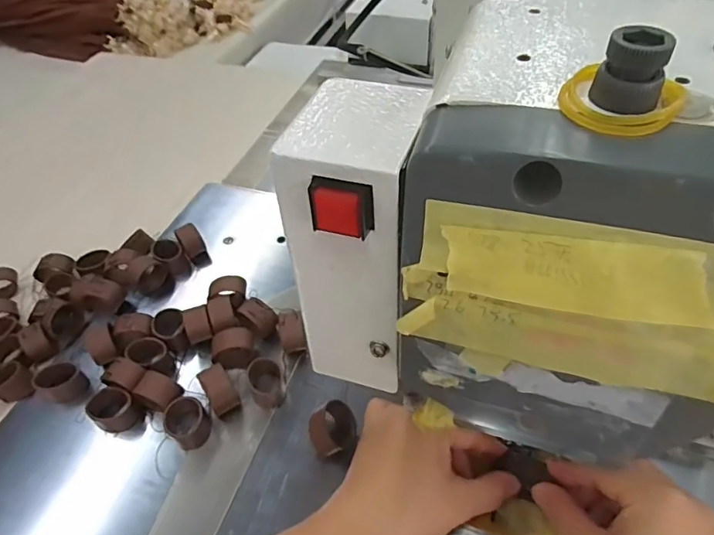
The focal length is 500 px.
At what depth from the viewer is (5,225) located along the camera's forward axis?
76.9 centimetres

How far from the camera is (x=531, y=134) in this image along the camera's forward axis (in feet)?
0.45

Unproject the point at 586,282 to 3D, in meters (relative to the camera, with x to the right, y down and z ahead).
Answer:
(0.065, 0.004, 0.142)

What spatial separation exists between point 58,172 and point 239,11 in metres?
0.51

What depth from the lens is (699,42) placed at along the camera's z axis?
0.16 meters

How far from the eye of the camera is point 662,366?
15.3 centimetres

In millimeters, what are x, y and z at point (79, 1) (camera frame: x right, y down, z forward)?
(-549, -528, 983)

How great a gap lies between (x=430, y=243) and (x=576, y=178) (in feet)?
0.15

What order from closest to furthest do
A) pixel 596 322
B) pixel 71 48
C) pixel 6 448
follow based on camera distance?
pixel 596 322, pixel 6 448, pixel 71 48

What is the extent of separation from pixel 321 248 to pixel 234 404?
221 mm

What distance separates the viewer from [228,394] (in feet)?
1.18

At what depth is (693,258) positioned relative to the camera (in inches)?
5.09

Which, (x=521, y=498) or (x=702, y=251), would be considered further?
(x=521, y=498)

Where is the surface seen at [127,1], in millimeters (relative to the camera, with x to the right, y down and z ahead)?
(-435, -505, 941)

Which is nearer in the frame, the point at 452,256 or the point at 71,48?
the point at 452,256

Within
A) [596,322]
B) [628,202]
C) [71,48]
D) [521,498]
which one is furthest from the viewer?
[71,48]

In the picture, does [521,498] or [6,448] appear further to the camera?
[6,448]

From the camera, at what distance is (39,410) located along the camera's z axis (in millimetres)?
378

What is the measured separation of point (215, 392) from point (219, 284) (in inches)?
3.86

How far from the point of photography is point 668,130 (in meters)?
0.13

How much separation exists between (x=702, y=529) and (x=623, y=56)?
0.721 ft

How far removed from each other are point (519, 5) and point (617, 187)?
0.341ft

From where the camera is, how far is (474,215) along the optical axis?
0.14 m
